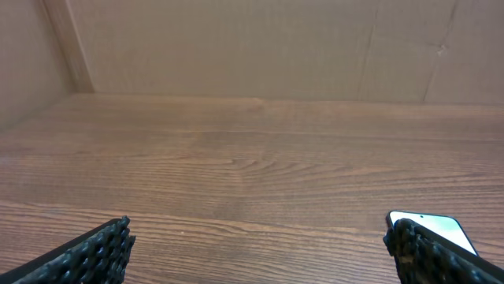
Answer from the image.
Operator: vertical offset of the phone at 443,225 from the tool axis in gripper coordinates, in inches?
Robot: The gripper should go 5.4 inches down.
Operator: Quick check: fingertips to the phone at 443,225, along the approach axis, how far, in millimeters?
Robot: 145 millimeters or so.
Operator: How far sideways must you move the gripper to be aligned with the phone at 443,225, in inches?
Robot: About 8.5 inches to the right.
